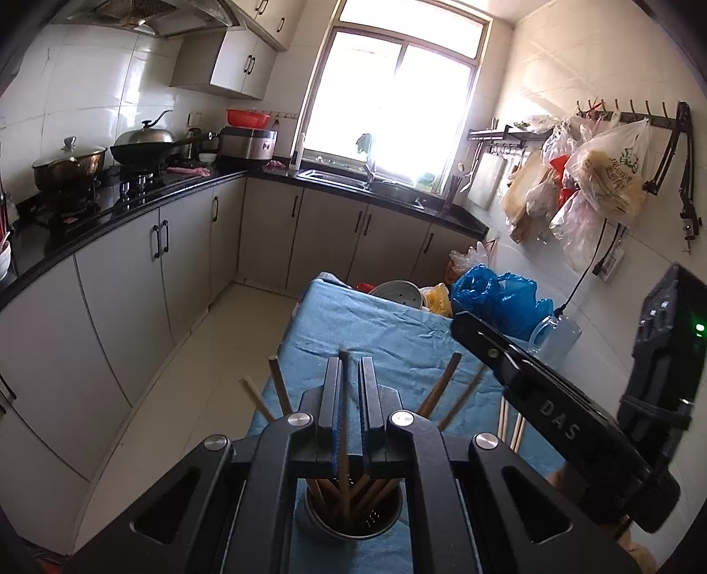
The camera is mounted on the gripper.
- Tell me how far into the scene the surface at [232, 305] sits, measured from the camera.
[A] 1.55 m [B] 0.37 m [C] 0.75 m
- A
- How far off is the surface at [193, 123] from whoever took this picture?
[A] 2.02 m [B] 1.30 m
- B
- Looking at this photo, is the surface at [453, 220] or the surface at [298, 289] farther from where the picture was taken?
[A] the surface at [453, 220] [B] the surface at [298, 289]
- B
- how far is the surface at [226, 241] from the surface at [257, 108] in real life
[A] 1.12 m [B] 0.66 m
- A
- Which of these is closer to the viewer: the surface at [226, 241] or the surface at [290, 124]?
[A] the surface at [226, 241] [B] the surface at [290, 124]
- A
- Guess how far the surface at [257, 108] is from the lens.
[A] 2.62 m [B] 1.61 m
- B
